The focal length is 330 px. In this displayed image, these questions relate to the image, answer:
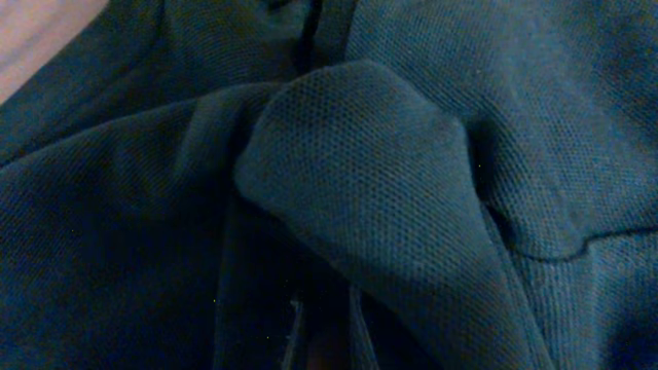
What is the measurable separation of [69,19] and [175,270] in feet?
0.283

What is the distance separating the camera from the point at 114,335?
0.282 ft

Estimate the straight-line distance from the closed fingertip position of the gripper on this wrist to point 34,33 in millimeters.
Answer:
121

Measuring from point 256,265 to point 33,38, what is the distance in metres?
0.098

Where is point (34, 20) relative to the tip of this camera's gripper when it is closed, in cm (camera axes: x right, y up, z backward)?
(-9.0, 8.5, -0.7)

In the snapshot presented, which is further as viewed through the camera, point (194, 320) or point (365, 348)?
point (194, 320)

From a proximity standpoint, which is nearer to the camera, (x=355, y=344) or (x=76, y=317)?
(x=355, y=344)

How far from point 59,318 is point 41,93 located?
2.55 inches

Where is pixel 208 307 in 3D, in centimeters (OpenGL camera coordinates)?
(-3.2, -3.3, -8.9)

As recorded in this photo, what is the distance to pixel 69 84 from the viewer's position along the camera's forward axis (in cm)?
10.1

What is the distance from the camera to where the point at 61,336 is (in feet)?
0.277

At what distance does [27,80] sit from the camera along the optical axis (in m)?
0.098

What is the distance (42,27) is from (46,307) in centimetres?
8.4

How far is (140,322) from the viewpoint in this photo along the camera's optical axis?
8.6 centimetres

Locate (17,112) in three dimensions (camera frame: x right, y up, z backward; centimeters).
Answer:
(-8.8, 2.0, -9.5)

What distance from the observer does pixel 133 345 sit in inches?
3.40

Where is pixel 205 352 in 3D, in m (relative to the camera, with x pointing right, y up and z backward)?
(-0.032, -0.045, -0.088)

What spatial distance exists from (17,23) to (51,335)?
0.093 m

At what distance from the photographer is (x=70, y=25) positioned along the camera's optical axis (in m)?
0.103

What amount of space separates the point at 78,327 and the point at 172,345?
0.024 meters

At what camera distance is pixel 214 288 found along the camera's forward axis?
0.296ft

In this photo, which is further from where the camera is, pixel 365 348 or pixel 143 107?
pixel 143 107

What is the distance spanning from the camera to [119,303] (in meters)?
0.087
